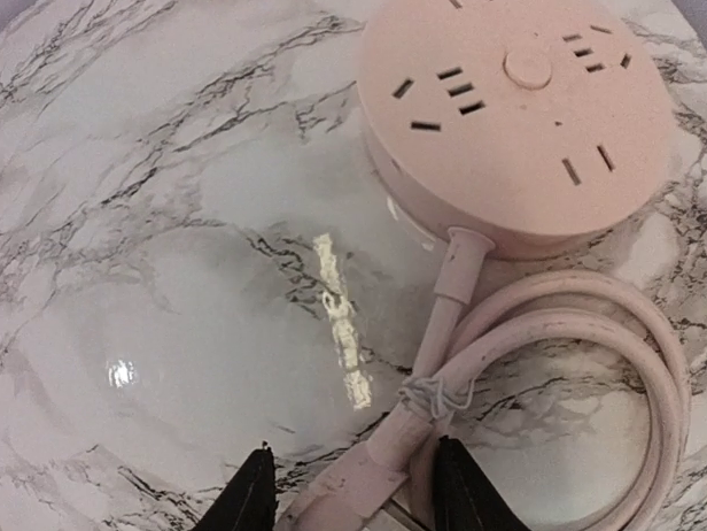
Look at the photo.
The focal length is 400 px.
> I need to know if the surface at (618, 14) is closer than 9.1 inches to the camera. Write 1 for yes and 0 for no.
1
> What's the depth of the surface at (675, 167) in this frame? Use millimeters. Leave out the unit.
113
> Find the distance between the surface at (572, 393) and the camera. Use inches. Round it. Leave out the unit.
4
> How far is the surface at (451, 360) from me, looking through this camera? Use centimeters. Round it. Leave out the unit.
9
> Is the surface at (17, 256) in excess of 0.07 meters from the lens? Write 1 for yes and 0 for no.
1
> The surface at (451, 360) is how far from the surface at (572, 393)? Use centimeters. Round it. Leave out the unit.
5
